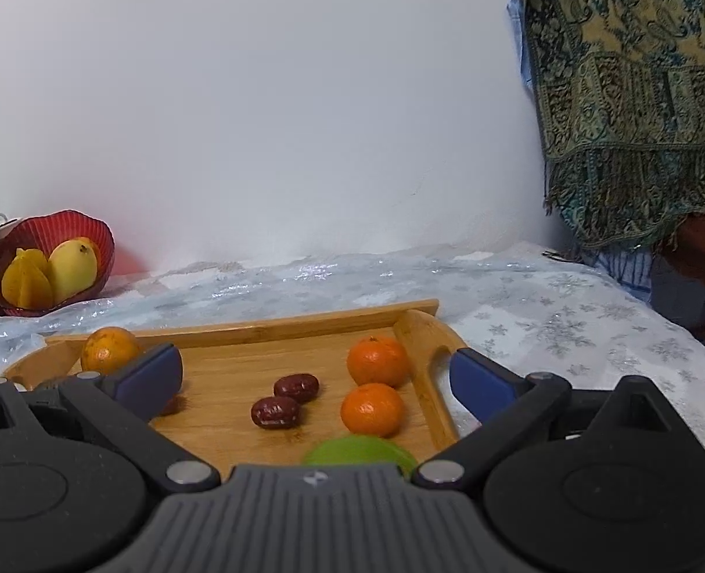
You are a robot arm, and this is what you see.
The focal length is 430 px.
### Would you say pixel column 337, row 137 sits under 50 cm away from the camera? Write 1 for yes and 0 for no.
0

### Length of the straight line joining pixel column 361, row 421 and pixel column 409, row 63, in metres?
0.56 m

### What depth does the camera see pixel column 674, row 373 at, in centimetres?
28 cm

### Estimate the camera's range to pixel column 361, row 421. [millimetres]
249 mm

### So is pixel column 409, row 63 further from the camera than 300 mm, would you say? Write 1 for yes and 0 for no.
1

